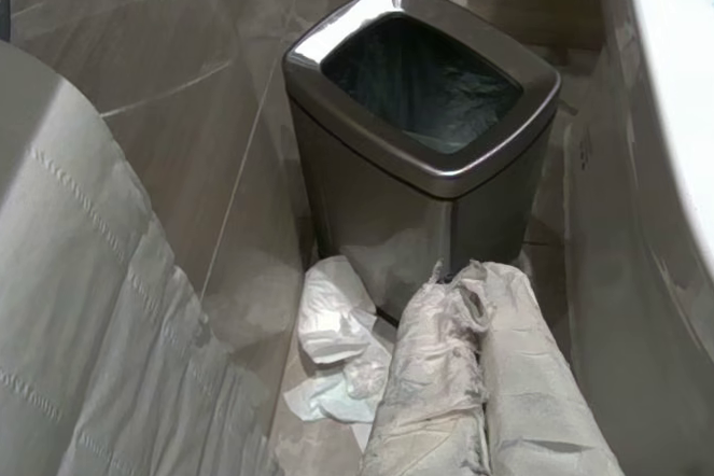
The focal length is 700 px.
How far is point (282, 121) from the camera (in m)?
0.715
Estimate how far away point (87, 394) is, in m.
0.204
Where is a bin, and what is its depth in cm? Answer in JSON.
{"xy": [422, 95], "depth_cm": 72.4}
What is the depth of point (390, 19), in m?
0.674
